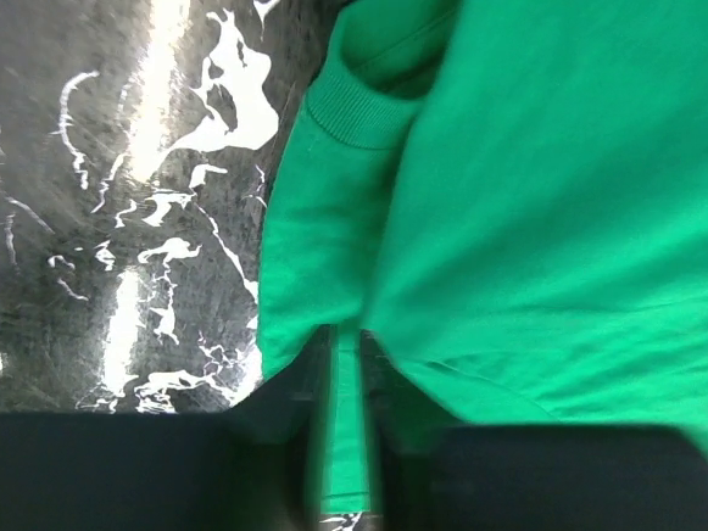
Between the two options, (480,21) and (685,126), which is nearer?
(480,21)

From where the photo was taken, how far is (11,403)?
22.3 cm

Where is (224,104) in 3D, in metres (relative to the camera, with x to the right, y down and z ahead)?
(-0.039, -0.049, 0.145)

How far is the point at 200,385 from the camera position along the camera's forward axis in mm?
226

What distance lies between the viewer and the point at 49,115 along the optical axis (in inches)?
5.59

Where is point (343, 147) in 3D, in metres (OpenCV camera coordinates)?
(-0.004, -0.038, 0.153)

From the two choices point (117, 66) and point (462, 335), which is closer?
point (117, 66)

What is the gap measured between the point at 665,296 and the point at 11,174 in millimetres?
250

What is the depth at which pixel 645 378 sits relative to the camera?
23.3cm

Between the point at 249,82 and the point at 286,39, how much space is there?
0.017 m

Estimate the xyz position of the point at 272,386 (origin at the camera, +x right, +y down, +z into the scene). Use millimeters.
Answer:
(-16, 24, 92)

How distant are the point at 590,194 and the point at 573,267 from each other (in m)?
0.030

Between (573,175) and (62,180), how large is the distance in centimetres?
17.2

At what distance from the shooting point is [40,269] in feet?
0.579

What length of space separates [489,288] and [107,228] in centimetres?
14.3

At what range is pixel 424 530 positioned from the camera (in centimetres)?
3.0

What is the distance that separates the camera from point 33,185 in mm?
156

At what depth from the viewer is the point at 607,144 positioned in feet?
0.519

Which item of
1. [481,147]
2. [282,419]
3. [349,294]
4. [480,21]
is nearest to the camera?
[282,419]

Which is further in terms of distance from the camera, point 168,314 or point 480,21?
point 168,314

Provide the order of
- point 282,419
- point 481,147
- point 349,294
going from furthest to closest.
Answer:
point 349,294 → point 481,147 → point 282,419

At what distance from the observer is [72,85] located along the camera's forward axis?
0.450 ft

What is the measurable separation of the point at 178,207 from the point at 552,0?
0.132 m
